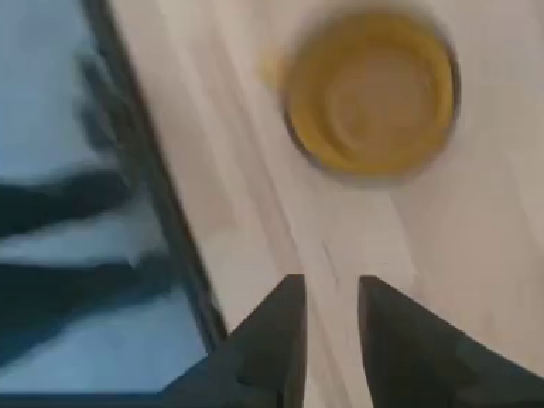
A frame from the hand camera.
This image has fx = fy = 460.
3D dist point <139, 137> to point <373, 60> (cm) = 21.4
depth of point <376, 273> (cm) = 38.8
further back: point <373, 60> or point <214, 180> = point <214, 180>
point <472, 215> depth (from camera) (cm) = 35.8
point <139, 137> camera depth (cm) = 42.5
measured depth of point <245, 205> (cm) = 41.8
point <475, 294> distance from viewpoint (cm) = 36.4
